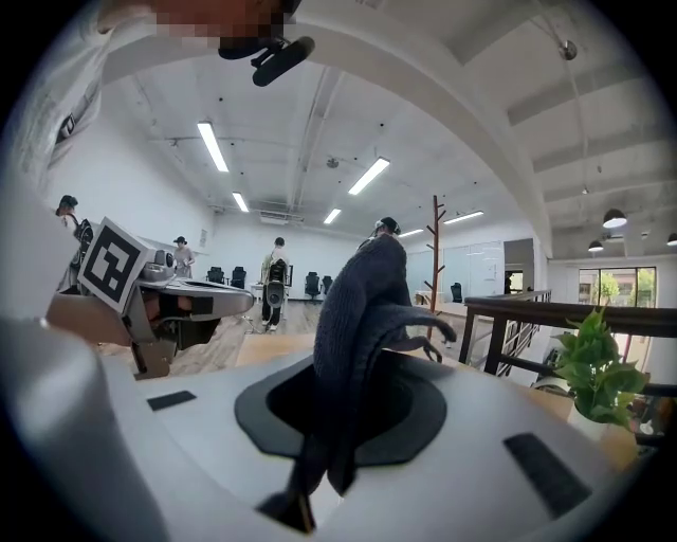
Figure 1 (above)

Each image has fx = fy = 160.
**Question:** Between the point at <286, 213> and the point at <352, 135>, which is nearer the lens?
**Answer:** point at <352, 135>

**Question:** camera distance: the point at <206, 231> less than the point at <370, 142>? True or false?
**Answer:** false

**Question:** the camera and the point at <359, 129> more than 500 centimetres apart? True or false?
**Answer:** false

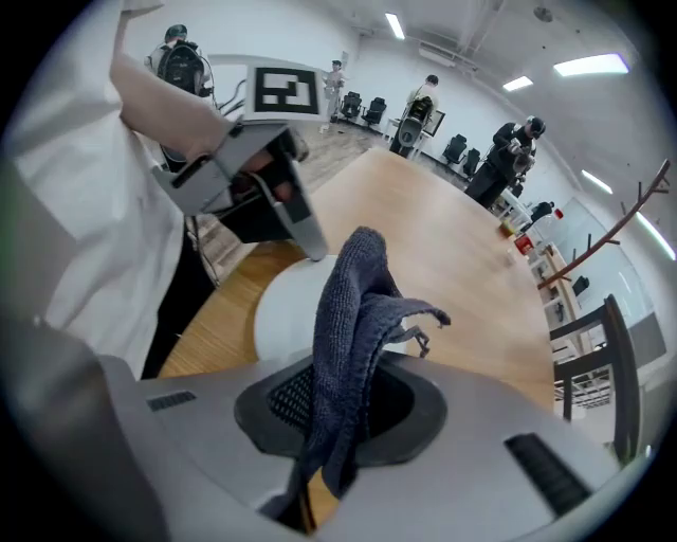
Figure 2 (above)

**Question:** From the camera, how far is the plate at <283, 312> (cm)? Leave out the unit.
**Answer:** 14

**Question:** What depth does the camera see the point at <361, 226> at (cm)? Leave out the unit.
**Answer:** 25

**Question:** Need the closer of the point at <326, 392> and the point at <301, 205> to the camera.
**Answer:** point at <326, 392>

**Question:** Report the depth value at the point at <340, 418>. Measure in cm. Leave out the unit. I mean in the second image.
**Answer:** 7

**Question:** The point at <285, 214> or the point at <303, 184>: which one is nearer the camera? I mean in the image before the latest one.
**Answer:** point at <303, 184>

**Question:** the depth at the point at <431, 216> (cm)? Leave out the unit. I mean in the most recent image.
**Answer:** 33

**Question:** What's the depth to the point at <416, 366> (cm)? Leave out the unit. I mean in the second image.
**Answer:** 7

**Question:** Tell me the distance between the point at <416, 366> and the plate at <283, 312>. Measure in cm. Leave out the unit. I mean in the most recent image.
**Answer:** 12

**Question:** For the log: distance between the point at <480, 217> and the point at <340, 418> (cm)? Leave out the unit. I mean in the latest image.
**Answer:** 68

